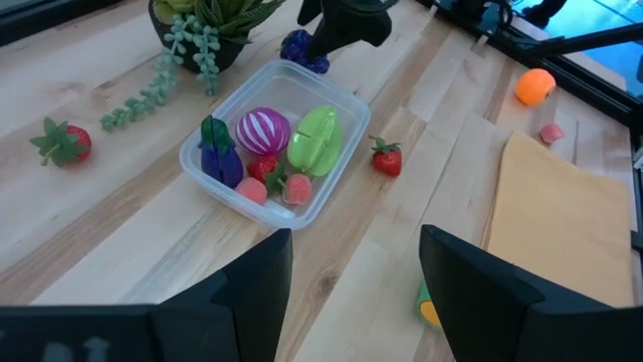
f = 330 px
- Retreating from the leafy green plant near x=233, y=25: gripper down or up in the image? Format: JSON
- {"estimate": "down"}
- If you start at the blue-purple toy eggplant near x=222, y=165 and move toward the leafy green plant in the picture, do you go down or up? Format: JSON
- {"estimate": "up"}
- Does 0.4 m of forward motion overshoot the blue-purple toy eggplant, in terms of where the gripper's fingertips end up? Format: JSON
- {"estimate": true}
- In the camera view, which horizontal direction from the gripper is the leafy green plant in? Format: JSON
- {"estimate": "left"}
